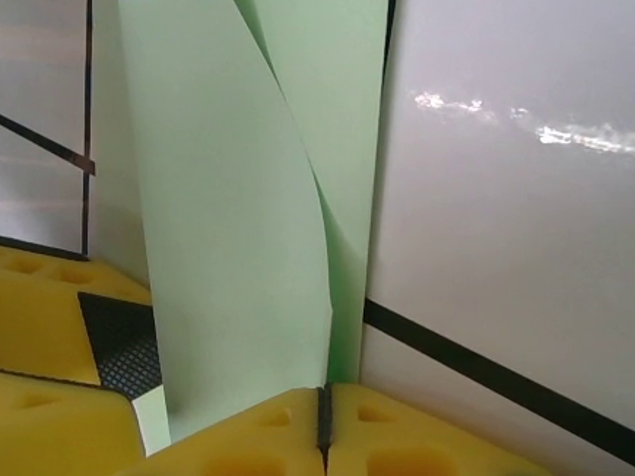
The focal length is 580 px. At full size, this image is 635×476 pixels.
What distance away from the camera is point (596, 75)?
0.204 feet

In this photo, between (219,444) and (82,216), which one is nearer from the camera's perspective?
(219,444)

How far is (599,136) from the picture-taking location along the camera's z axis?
0.063m

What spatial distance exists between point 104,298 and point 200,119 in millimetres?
49

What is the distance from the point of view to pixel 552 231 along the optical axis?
68mm

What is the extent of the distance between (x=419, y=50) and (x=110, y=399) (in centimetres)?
7.0

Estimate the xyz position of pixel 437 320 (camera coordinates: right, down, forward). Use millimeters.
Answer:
(17, 12, 82)

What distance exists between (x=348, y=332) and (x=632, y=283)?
0.044 meters

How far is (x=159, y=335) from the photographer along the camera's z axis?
0.126m

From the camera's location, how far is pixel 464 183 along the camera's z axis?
0.076 m

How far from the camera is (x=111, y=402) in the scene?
0.300 ft

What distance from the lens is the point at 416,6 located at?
77mm

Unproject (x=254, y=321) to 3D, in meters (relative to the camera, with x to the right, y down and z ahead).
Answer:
(-0.011, 0.015, 0.105)

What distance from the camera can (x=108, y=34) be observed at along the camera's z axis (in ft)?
0.463

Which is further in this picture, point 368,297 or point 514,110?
point 368,297

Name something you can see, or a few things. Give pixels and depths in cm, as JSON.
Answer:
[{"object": "paper", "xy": [226, 216], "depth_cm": 10.5}]

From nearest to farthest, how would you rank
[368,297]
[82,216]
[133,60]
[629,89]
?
[629,89] < [368,297] < [133,60] < [82,216]

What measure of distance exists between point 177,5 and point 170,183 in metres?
0.033
